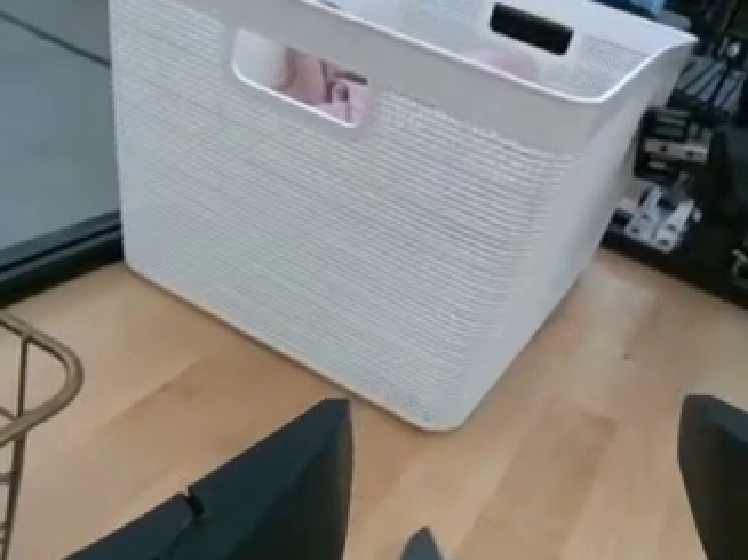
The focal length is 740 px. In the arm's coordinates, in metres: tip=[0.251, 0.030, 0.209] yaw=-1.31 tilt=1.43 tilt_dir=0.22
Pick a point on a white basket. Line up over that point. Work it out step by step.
White basket: at (383, 241)
Spot straight below the gripper: below the picture
Gap right in the picture ≈ -0.015 m
Gap up in the picture ≈ 0.267 m
Picture right, in the arm's axes = (cos(yaw), sin(yaw)) = (cos(-1.31), sin(-1.31)) = (0.258, -0.966)
Picture up, in the arm's axes = (-sin(yaw), cos(yaw)) = (0.966, 0.258)
Move = gap right × picture right + gap up × picture up = -0.015 × (0.258, -0.966) + 0.267 × (0.966, 0.258) = (0.254, 0.083) m
Target = tip + move = (0.251, 0.030) + (0.254, 0.083) = (0.505, 0.113) m
Distance to move = √(0.254² + 0.083²) = 0.267 m
Lined up already (within 0.02 m)? 0.267 ≥ 0.02, so no
